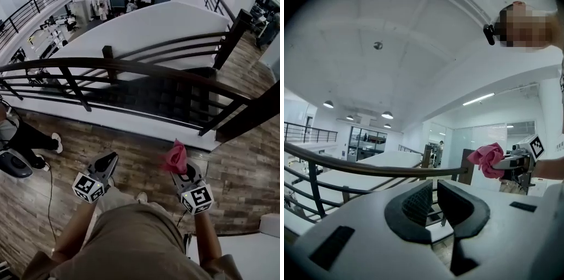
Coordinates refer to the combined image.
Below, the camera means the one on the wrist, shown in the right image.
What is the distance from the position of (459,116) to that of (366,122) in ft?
21.422

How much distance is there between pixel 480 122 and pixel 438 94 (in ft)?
6.849

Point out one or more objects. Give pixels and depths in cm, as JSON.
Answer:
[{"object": "rail", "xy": [369, 169], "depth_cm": 58.1}, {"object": "cloth", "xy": [491, 158], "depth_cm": 18.9}]

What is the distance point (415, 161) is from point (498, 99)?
3.656m

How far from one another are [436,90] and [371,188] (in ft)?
11.036

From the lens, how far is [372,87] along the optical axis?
3.734 metres

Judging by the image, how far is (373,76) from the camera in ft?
9.790

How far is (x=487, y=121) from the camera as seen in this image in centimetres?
257.0

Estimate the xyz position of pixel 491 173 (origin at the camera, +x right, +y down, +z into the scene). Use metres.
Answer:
(0.199, 0.102, 0.188)

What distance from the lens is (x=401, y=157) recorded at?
2.256 m

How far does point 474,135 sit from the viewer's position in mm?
3038

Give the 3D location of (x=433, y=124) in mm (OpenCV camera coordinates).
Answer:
(467, -779, 4046)

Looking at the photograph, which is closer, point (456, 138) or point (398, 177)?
point (398, 177)

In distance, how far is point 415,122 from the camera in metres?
3.777

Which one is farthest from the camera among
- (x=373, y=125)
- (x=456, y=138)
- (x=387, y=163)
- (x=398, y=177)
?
(x=373, y=125)

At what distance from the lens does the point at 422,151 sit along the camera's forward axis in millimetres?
3535

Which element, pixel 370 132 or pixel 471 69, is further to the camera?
pixel 370 132

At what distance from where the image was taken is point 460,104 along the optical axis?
1.524m
